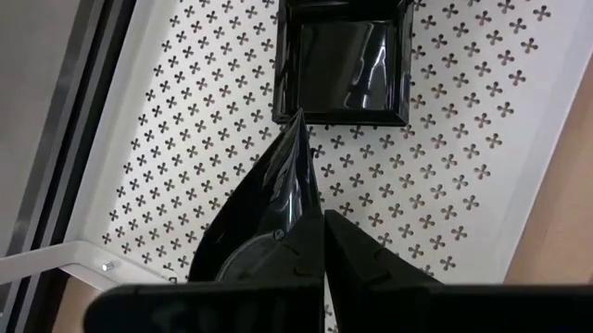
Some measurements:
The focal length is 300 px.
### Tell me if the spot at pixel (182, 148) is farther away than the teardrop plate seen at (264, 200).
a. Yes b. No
a. Yes

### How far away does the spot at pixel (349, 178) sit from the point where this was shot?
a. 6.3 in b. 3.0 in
a. 6.3 in

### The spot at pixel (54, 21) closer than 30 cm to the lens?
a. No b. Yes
b. Yes

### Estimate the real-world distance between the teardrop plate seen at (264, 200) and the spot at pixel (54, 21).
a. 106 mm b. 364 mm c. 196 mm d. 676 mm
c. 196 mm

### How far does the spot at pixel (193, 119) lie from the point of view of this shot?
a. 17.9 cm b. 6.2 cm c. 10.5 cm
a. 17.9 cm

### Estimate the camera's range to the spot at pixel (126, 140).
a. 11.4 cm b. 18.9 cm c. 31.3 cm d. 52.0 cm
b. 18.9 cm

